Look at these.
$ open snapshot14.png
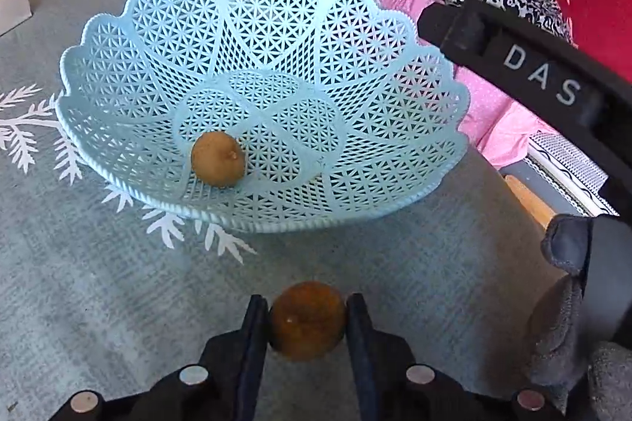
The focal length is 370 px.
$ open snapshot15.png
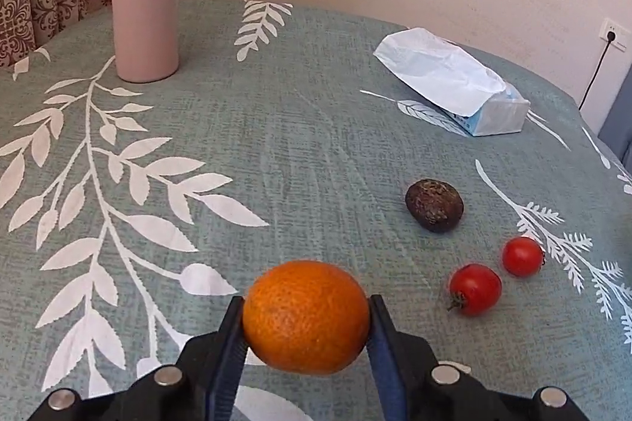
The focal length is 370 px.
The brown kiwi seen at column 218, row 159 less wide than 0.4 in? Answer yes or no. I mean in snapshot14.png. no
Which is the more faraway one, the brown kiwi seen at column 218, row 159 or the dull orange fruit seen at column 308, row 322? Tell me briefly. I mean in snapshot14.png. the brown kiwi
